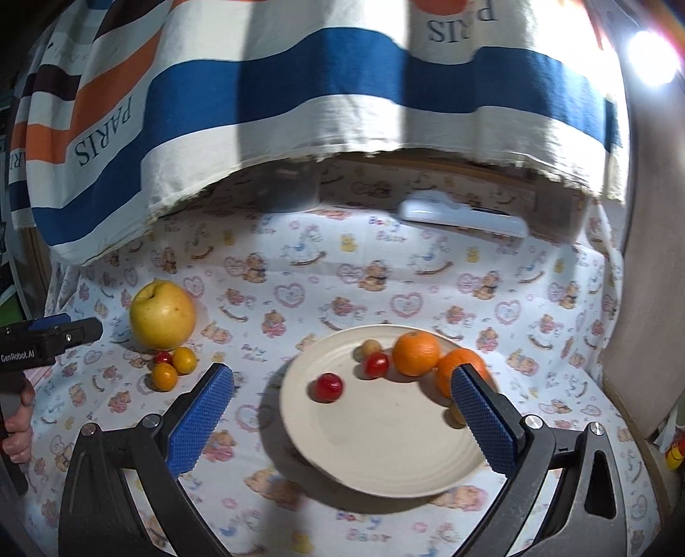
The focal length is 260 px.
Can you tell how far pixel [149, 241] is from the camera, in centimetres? 28.2 centimetres
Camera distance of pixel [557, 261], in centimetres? 24.1 centimetres
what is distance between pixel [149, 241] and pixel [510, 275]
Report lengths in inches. 18.0 inches
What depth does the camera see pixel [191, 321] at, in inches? 10.8 inches
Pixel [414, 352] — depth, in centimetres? 23.1 centimetres
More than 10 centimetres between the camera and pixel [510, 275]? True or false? true
